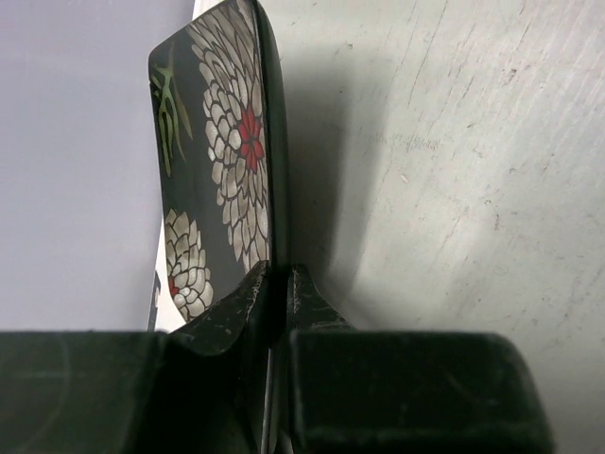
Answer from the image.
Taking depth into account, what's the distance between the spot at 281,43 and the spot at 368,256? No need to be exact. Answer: Roughly 5 in
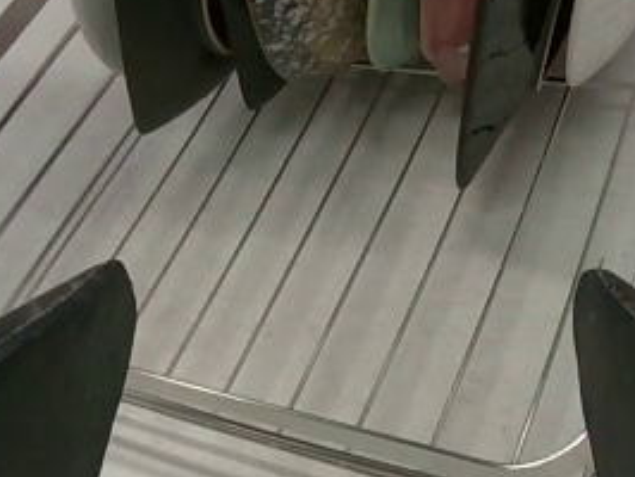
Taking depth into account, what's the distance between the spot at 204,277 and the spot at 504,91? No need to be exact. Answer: Roughly 7 in
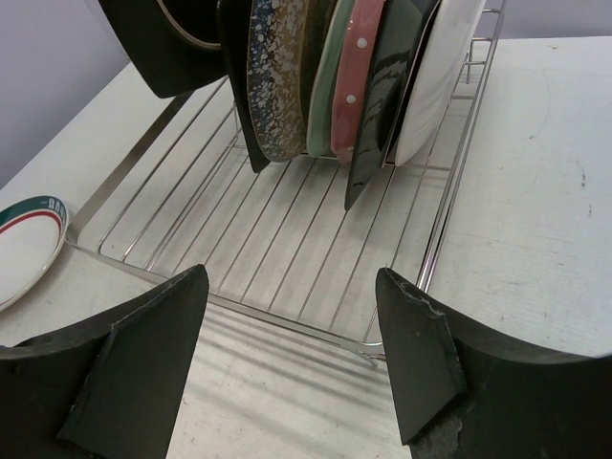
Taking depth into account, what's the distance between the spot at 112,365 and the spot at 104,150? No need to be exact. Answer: Roughly 25 in
